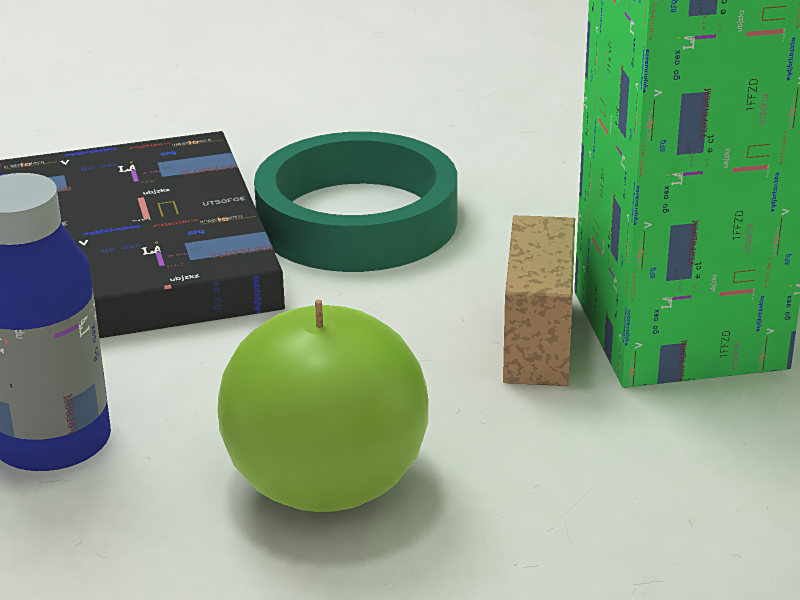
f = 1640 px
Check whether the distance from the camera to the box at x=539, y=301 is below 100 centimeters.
yes
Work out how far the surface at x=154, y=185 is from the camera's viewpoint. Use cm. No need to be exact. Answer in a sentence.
It's 78 centimeters away.
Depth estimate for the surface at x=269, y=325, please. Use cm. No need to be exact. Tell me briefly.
Approximately 59 centimeters.
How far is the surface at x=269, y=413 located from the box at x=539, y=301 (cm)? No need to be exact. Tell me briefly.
14 centimeters
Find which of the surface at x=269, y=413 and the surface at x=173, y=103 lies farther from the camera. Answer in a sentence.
The surface at x=173, y=103 is farther.
